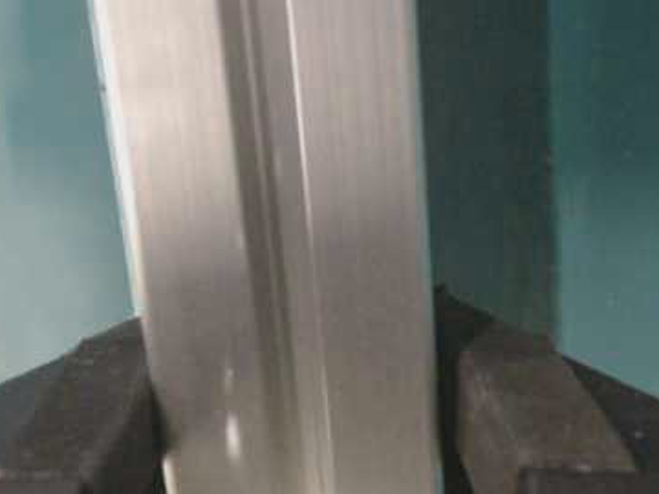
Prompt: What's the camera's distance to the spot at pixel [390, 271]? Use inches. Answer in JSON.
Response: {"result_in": 4.9}

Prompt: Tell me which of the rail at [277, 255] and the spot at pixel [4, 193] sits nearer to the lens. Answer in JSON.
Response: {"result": "rail at [277, 255]"}

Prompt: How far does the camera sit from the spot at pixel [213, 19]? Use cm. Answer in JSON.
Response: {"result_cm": 11.6}

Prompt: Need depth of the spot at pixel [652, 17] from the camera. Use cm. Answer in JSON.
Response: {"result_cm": 17.4}

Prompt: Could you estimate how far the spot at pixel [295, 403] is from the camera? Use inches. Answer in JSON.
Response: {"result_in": 5.1}

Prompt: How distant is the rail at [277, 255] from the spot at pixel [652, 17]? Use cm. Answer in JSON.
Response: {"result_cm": 7.8}

